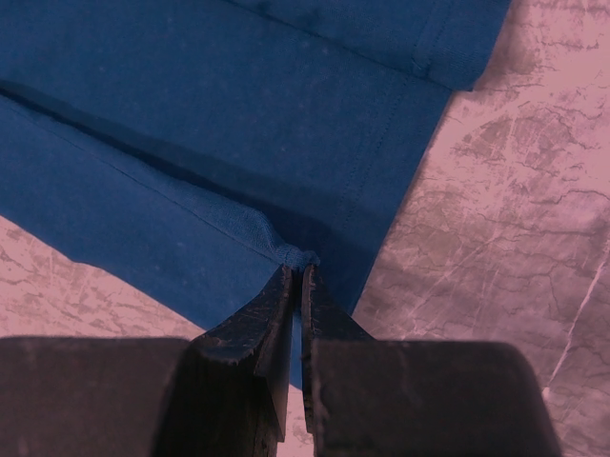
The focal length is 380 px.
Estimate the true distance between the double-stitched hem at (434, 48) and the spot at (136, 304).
About 21.7 cm.
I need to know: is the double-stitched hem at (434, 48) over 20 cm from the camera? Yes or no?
No.
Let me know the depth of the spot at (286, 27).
About 16.4 cm.
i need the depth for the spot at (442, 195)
About 16.4 cm.
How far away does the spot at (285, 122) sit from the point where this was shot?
About 17.6 cm.
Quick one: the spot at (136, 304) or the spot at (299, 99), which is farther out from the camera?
The spot at (136, 304).
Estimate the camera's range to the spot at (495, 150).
About 15.3 cm.
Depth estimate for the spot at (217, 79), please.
About 18.0 cm.
